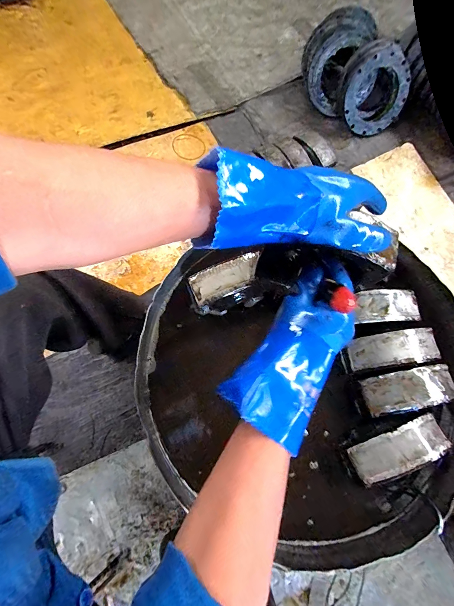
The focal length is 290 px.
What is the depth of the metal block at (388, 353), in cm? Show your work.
Edge pixels: (347, 354), (435, 342)
True size ≈ 16.1 cm
Size in pixels = √((435 - 347)² + (354 - 342)²) = 89 px
Depth = focal length × true size / size in pixels = 290 × 16.1 / 89 = 52.5 cm
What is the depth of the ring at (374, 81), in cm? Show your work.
Edge pixels: (374, 40), (374, 135)
True size ≈ 36.1 cm
Size in pixels = 135 - 40 = 95 px
Depth = focal length × true size / size in pixels = 290 × 36.1 / 95 = 110.2 cm
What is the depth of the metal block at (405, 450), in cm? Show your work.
Edge pixels: (355, 471), (442, 432)
True size ≈ 15.1 cm
Size in pixels = √((442 - 355)² + (471 - 432)²) = 95 px
Depth = focal length × true size / size in pixels = 290 × 15.1 / 95 = 46.1 cm
